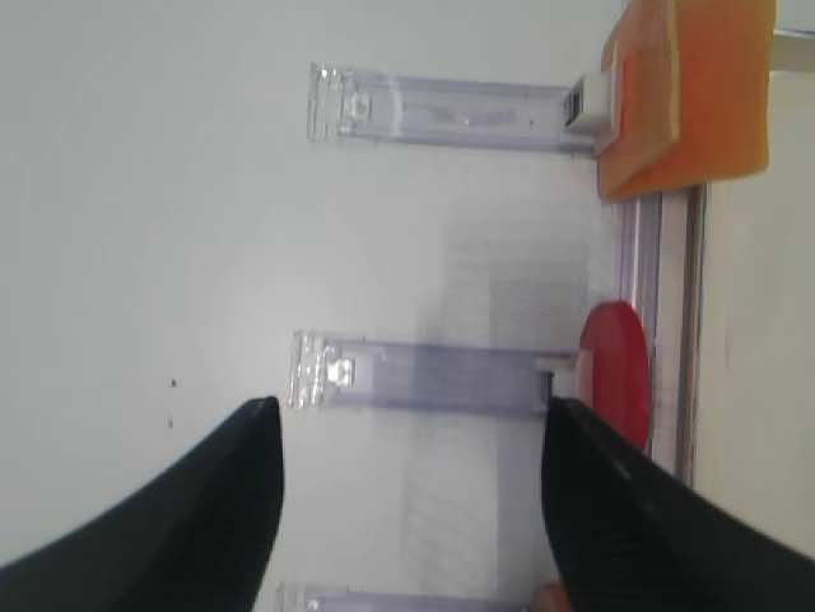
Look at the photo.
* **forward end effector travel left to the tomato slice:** 12.6 centimetres
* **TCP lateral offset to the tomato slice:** right 8.8 centimetres
